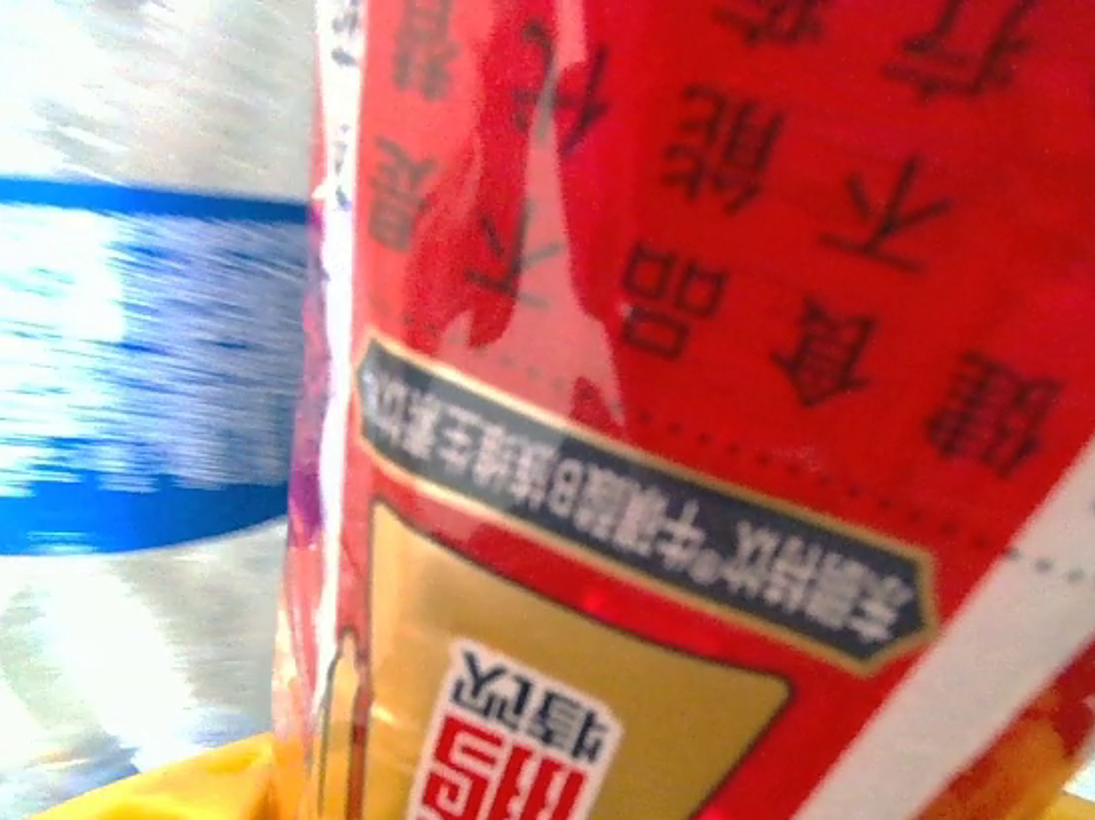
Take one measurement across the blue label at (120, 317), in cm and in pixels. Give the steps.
Real size ≈ 4.1 cm
Opposite edges: (120, 187), (120, 549)
Size in pixels = 549 - 187 = 362 px
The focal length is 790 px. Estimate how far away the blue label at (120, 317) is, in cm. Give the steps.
Distance from the camera = focal length × real size / size in pixels = 790 × 4.1 / 362 = 8.9 cm
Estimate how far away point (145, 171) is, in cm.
8.7
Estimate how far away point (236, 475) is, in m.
0.096
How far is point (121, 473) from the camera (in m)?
0.089
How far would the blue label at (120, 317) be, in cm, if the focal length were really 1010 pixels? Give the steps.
Distance from the camera = focal length × real size / size in pixels = 1010 × 4.1 / 362 = 11.4 cm
